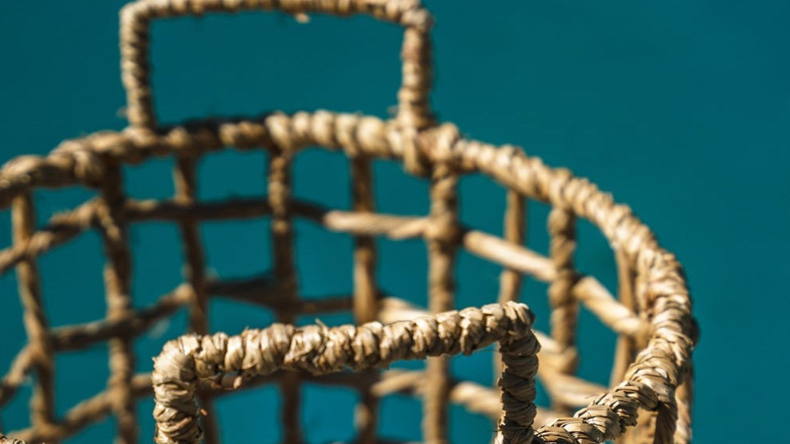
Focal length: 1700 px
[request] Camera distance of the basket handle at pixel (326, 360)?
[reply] 594 mm, roughly.
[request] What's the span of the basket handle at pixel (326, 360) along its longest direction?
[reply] Looks like 136 mm.
